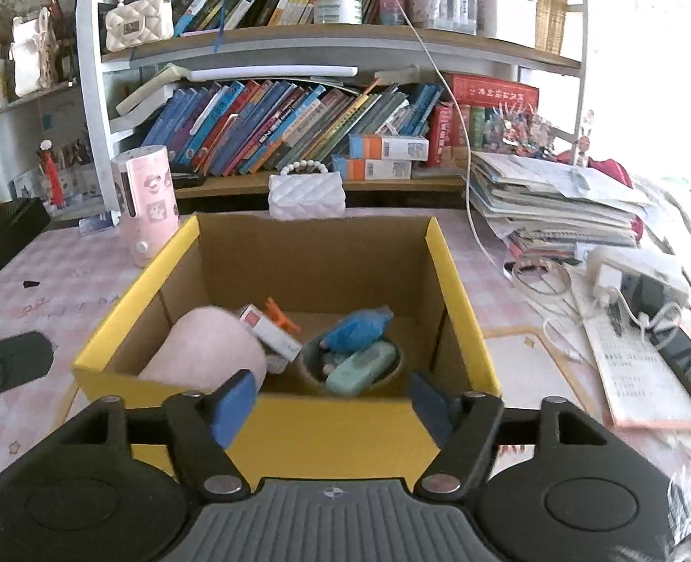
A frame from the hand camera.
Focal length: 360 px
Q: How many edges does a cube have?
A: Twelve edges.
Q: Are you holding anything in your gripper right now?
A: No, my gripper is open and there's nothing between its fingers.
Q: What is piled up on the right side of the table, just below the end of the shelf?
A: It's a messy stack of papers and magazines.
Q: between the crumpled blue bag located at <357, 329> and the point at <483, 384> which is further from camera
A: the crumpled blue bag located at <357, 329>
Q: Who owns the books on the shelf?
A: Can't tell from the photo.
